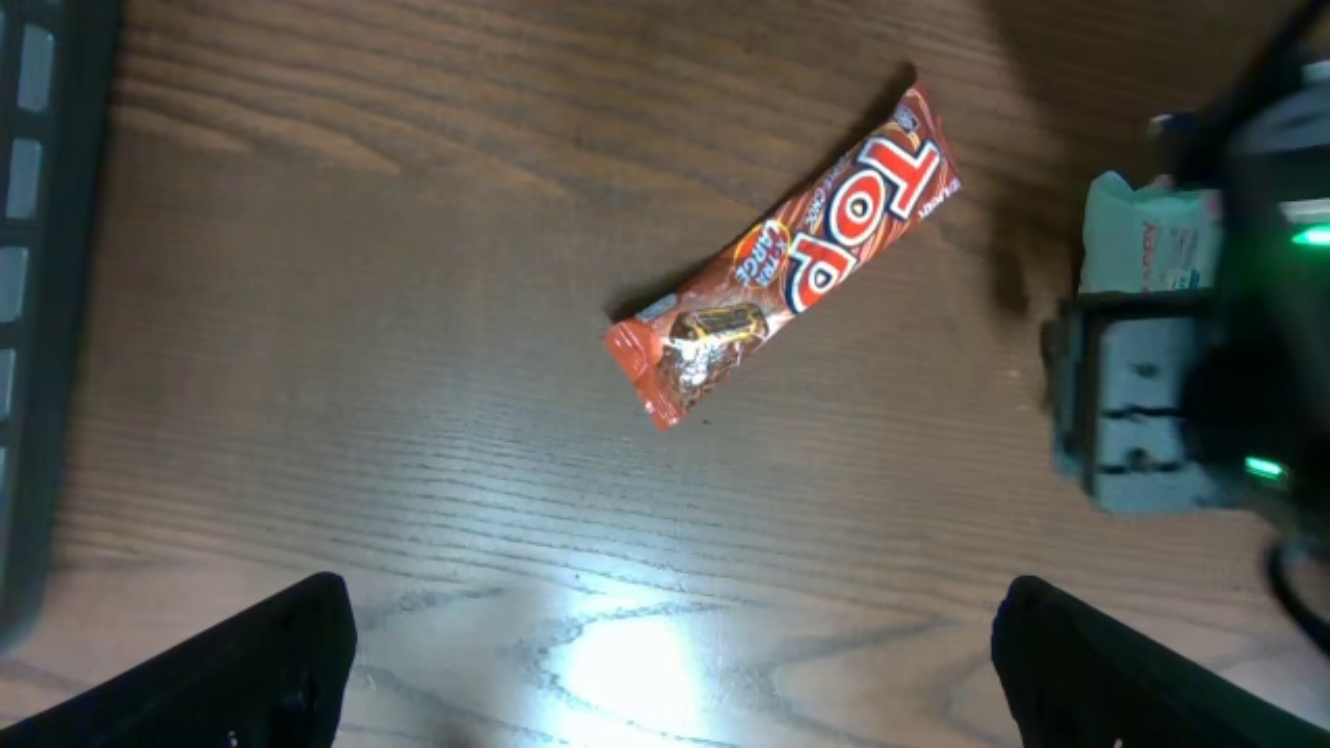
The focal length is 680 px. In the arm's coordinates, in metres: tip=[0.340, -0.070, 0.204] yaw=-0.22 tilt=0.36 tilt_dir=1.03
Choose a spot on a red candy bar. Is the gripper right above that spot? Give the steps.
Red candy bar: at (699, 331)
Going straight down, the gripper lands at: (611, 396)
Gap right in the image ~ 0.035 m
Gap up in the image ~ 0.031 m
Image right, in the arm's axes = (cos(yaw), sin(yaw)) = (cos(-0.22), sin(-0.22)) = (0.976, -0.218)
Image up, in the arm's axes = (-sin(yaw), cos(yaw)) = (0.218, 0.976)
Move = gap right * image right + gap up * image up = 0.035 * (0.976, -0.218) + 0.031 * (0.218, 0.976) = (0.041, 0.023) m
New position = tip + move = (0.340, -0.070) + (0.041, 0.023) = (0.381, -0.047) m
Distance to move = sqrt(0.041**2 + 0.023**2) = 0.047 m
Lined up (within 0.02 m)? 0.047 >= 0.02, so no
